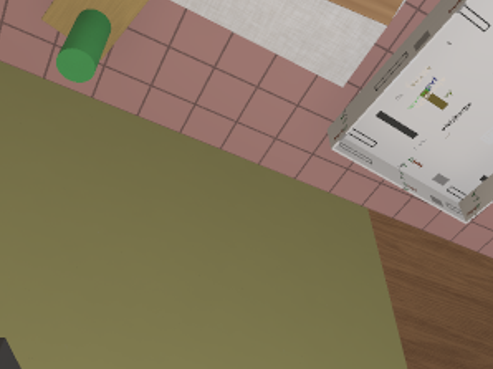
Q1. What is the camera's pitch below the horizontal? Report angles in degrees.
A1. 50 degrees

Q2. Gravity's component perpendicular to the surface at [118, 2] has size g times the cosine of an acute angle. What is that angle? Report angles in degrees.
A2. 0 degrees

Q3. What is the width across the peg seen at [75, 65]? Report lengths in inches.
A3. 0.9 inches

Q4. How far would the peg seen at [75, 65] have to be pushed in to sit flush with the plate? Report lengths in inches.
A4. 2.3 inches

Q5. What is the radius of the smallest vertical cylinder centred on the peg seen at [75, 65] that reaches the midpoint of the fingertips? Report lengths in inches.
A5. 5.6 inches

